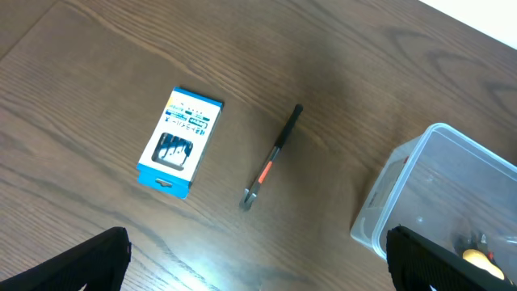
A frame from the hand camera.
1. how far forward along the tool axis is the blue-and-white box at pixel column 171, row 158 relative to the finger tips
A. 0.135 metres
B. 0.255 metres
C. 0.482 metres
B.
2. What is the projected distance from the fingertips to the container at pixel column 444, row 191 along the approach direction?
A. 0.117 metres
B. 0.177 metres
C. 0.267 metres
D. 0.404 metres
C.
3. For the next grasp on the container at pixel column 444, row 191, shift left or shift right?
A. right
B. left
A.
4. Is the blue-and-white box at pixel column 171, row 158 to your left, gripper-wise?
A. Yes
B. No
A.
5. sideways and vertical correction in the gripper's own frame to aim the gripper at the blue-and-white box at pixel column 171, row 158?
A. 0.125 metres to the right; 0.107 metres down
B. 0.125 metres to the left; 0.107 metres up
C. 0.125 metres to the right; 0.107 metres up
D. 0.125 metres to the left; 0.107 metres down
D.
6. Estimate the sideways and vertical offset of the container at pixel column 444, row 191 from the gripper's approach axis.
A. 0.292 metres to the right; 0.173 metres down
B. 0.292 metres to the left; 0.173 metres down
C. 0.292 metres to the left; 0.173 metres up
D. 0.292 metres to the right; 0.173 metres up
A.
